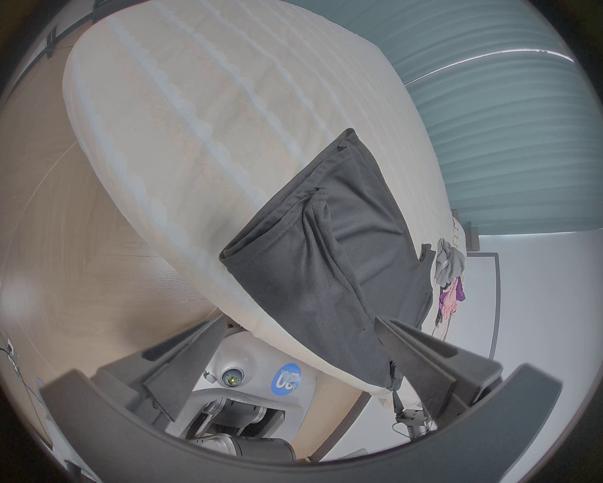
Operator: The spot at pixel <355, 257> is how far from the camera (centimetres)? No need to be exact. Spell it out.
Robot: twenty-three centimetres
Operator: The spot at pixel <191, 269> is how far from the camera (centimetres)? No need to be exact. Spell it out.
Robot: thirteen centimetres
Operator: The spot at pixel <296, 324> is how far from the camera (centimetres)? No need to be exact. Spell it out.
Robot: seventeen centimetres
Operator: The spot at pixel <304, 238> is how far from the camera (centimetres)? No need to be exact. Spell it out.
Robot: eighteen centimetres
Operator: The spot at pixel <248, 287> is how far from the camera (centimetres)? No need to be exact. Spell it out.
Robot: fourteen centimetres
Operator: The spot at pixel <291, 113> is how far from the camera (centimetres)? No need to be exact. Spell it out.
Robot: seventeen centimetres
